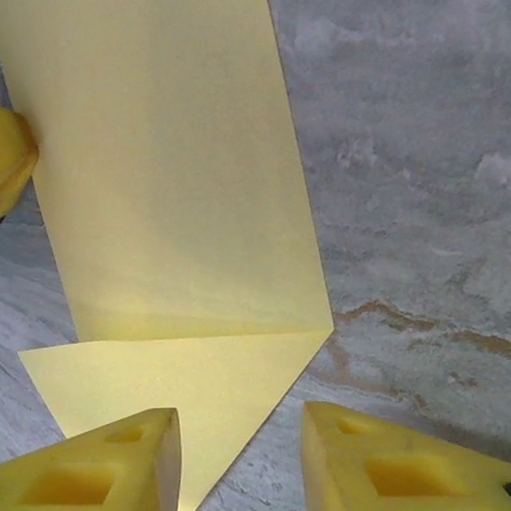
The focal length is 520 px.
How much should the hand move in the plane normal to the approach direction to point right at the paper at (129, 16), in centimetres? 2.5 centimetres left, then 6.6 centimetres up
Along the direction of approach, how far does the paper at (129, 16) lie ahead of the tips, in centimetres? Roughly 5.9 centimetres
